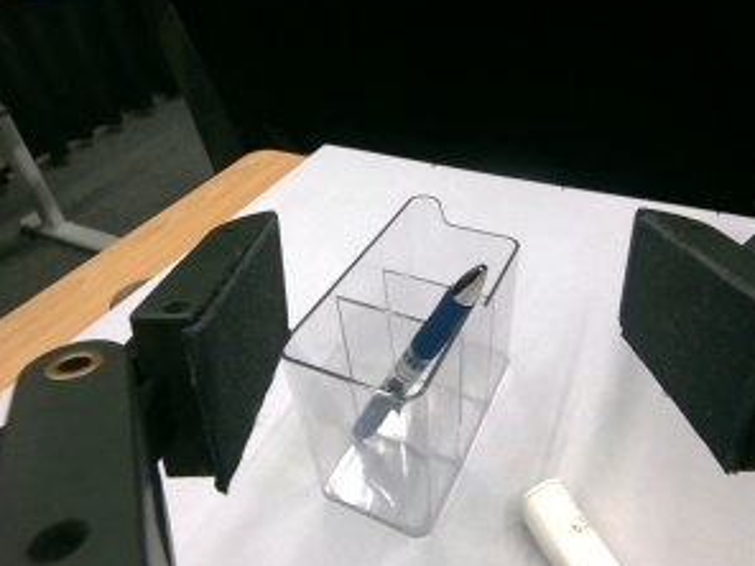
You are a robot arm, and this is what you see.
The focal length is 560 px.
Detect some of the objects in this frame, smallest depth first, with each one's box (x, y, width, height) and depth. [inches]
blue pen: [352, 265, 135, 174], 8.1 in
clear plastic organizer: [283, 196, 237, 339], 8.8 in

